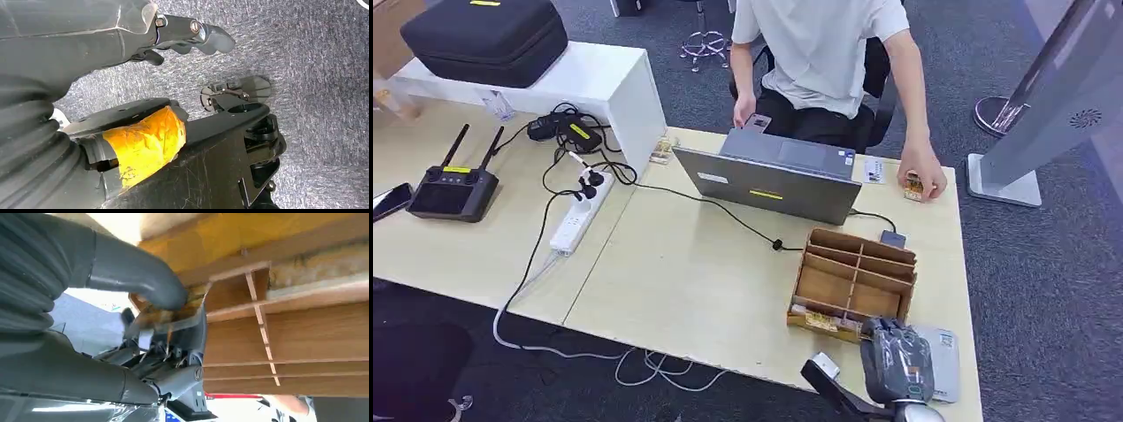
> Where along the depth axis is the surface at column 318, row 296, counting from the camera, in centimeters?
16.5 cm
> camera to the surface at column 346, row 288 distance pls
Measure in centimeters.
15.3 cm
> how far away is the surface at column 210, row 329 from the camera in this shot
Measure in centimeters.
22.4 cm
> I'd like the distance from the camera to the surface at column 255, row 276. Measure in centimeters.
14.3 cm
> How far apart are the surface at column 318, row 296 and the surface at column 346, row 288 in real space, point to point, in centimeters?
1.9 cm
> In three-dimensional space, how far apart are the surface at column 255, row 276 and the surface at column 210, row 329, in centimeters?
9.5 cm
